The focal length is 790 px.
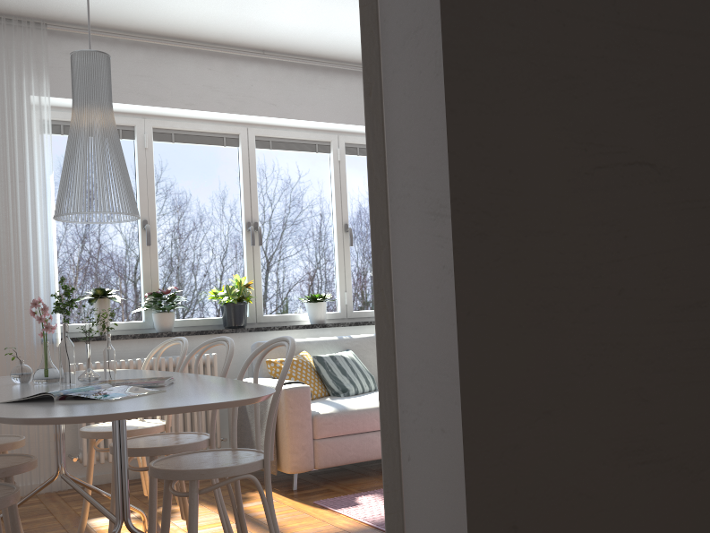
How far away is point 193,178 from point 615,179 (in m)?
5.20

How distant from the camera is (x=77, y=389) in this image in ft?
8.01

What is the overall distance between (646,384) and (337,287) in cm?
548

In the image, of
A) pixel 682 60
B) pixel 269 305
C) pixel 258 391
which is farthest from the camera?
pixel 269 305

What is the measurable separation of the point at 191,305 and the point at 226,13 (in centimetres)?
199

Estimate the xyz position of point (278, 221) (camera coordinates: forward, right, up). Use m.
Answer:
(6.07, -0.58, 0.34)

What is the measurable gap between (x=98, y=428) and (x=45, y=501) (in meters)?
1.20

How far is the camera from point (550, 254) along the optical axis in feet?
2.43

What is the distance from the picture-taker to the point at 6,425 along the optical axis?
4.74m

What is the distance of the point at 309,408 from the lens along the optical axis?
4537 mm

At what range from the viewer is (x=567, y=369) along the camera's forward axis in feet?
2.43

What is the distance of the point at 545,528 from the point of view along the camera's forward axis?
71 cm

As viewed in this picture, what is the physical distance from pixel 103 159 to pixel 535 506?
2.40 meters

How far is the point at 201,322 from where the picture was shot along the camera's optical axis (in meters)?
5.66

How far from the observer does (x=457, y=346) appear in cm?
68

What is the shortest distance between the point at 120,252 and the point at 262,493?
3252mm

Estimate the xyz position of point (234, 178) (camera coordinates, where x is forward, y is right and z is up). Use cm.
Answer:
(592, -89, 64)

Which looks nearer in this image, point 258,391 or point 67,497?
point 258,391

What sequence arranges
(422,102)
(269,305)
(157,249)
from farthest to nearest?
(269,305), (157,249), (422,102)

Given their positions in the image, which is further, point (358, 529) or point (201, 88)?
point (201, 88)

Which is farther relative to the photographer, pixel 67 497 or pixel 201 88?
pixel 201 88

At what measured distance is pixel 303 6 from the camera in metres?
5.00

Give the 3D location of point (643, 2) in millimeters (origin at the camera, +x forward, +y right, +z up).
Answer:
(831, 301, 276)
